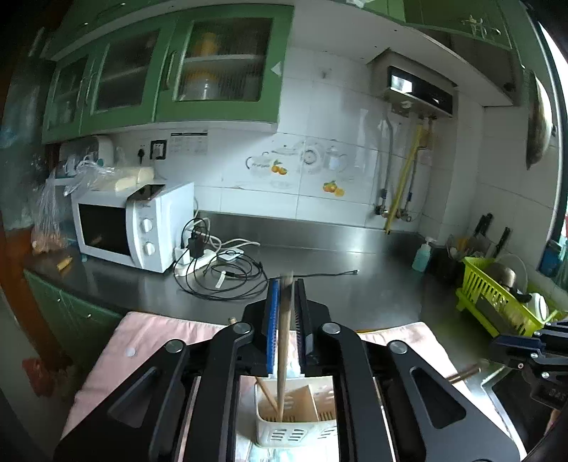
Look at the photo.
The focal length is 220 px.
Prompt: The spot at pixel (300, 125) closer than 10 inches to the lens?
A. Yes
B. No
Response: B

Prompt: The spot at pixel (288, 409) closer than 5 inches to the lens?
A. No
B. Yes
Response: A

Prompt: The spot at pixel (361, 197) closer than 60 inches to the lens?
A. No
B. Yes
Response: B

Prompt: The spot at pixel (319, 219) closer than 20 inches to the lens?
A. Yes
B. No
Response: B

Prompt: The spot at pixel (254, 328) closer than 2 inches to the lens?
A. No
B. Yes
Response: A

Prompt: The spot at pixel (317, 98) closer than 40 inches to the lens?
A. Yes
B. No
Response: A

